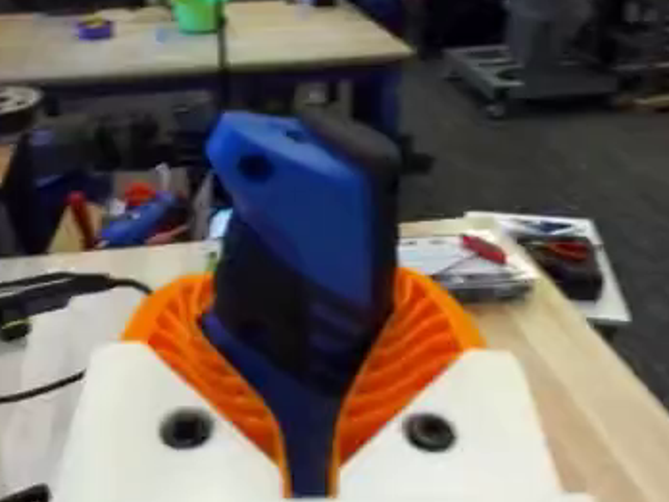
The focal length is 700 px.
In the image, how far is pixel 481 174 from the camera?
325.7 cm

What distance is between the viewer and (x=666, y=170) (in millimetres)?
3260

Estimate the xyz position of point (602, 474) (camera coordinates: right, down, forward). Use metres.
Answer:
(0.251, 0.210, 0.685)

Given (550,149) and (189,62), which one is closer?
(189,62)

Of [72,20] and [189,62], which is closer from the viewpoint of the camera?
[189,62]

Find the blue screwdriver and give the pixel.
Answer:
[298, 264]

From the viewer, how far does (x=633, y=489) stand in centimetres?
67.0

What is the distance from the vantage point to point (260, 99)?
2.83 meters

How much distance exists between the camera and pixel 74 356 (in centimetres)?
80.1

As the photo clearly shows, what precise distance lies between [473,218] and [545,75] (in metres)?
3.31

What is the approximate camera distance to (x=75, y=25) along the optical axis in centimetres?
263.8

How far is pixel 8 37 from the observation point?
2512mm

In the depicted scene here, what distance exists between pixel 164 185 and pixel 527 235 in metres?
0.74

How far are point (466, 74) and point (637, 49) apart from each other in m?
0.99

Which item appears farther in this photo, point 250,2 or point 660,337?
point 250,2

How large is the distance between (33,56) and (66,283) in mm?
2164

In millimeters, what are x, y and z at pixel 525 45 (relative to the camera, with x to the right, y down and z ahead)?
(1105, -1198, 4143)

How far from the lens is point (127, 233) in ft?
3.77
